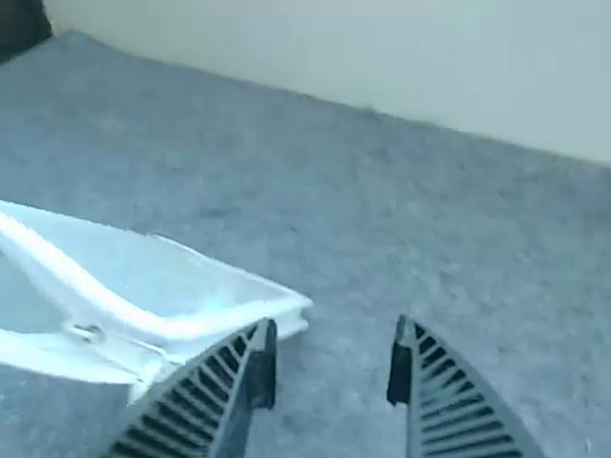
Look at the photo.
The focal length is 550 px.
Prompt: Tell me how far into the scene the pouch @ (96,290) sits, measured from the camera. Use a full sentence.
Response: The camera's distance to the pouch @ (96,290) comes out to 7.0 inches.

Prompt: How do point (442,174) and point (496,374) compare, which is closer to the camera? Use a full sentence.
Response: Checking point (442,174) against point (496,374), the one with less depth is point (496,374).

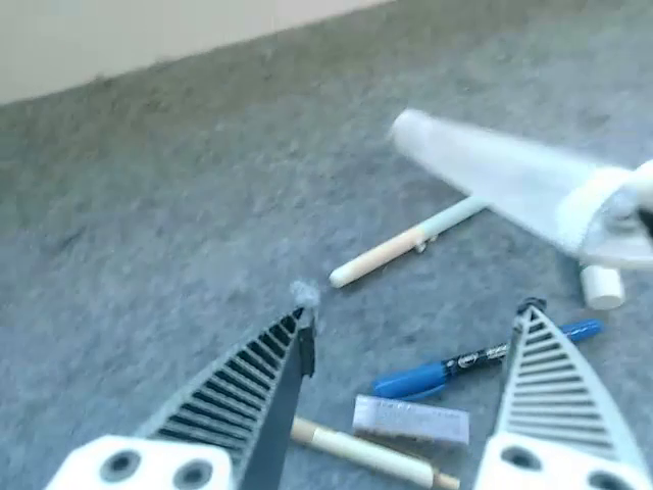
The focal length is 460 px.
Prompt: Tell me how far into the scene the blue marker @ (449,369) sits, measured from the camera. Use a full sentence.
Response: The camera's distance to the blue marker @ (449,369) comes out to 10.3 inches.

Prompt: How do the cream pen @ (367,453) and point (146,310) compare, which is closer to the camera? Use a full sentence.
Response: Checking the cream pen @ (367,453) against point (146,310), the one with less depth is the cream pen @ (367,453).

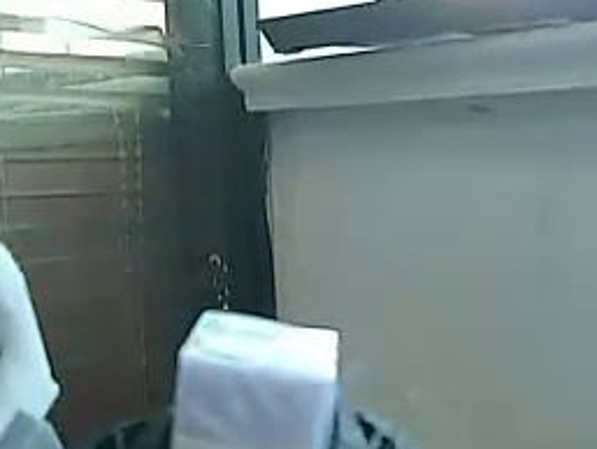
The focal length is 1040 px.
Prompt: Tell me how far into the scene point (247,112) sits, measured from the camera. Use a full sentence.
Response: The camera's distance to point (247,112) comes out to 29.8 inches.

Prompt: How do point (530,273) and point (203,126) compare, which is closer to the camera? Use a full sentence.
Response: Checking point (530,273) against point (203,126), the one with less depth is point (530,273).

